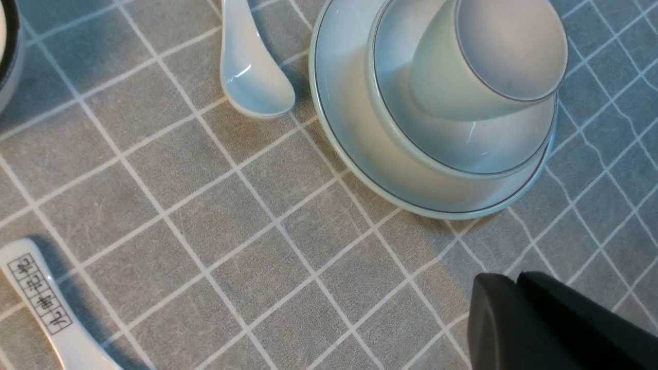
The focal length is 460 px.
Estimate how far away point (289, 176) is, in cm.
28.1
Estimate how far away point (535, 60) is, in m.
0.25
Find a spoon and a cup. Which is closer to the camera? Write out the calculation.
Spoon: pixel (257, 86), depth ≈ 27.0 cm
Cup: pixel (492, 52), depth ≈ 24.2 cm
Compare the depths: 24.2 < 27.0
Closer to the camera: cup
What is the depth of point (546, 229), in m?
0.34
